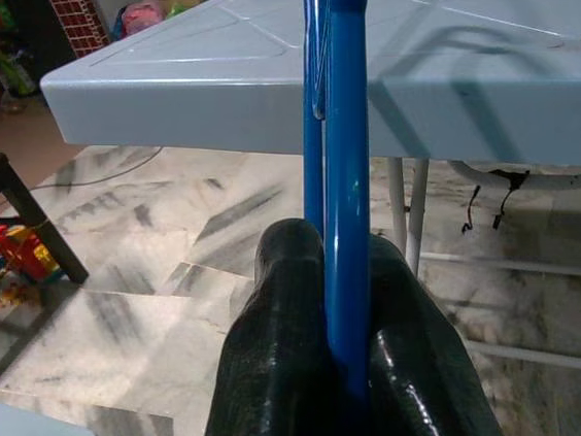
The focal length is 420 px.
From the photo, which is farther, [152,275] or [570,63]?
[152,275]

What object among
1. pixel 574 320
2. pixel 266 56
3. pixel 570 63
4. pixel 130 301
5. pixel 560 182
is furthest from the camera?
pixel 130 301

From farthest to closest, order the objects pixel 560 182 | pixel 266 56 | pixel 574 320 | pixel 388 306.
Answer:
pixel 574 320
pixel 560 182
pixel 266 56
pixel 388 306

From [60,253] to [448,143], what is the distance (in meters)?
1.260

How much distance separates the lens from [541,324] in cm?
87.4

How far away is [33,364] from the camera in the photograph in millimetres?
1060

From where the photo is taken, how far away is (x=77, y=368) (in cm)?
102.4

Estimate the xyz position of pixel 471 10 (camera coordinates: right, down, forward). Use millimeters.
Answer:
(124, -142, 284)

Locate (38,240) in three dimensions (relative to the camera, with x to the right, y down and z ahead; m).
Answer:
(-0.732, 0.066, 1.238)

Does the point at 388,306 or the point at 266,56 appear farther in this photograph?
the point at 266,56

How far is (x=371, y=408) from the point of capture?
59mm

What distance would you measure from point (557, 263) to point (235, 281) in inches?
31.68

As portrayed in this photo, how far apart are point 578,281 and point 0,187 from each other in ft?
4.597

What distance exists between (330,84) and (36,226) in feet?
4.249

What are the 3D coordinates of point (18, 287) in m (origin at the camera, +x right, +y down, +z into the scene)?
(-0.817, 0.207, 1.276)

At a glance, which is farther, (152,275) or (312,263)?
(152,275)

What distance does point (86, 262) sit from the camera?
1335mm

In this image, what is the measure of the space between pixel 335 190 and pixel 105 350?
114.1 cm

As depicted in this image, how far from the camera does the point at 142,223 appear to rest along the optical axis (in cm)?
143.6

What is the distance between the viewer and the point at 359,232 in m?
0.061

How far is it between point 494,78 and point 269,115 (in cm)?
11.3

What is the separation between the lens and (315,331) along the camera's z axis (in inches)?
2.40

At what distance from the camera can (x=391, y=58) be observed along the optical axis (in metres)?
0.226
